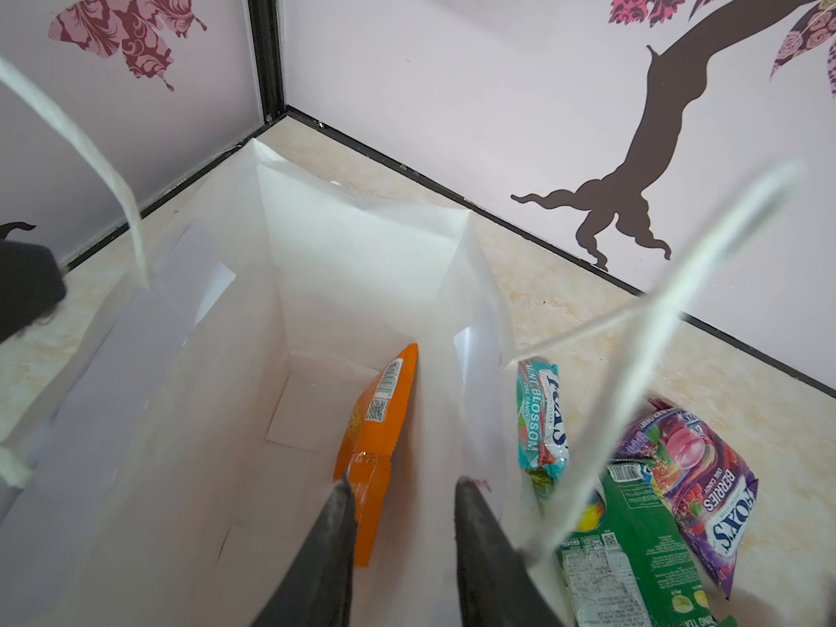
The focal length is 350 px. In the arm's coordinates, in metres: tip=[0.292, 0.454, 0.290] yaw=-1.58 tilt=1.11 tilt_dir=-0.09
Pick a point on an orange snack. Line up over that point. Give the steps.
Orange snack: pixel (376, 434)
Where the gripper would land: (353, 553)
Error right in the image: about 0.006 m
Error up in the image: about 0.059 m
Image right, in the arm's axes = (cos(yaw), sin(yaw)) = (cos(-1.58), sin(-1.58)) = (-0.009, -1.000)
Image up, in the arm's axes = (-sin(yaw), cos(yaw)) = (1.000, -0.009)
Move = error right * image right + error up * image up = 0.006 * (-0.009, -1.000) + 0.059 * (1.000, -0.009) = (0.059, -0.007) m
Target = tip + move = (0.292, 0.454) + (0.059, -0.007) = (0.351, 0.447) m
Distance to move = sqrt(0.059^2 + (-0.007)^2) = 0.059 m
Lined up before moving (within 0.02 m)? 0.059 >= 0.02, so no
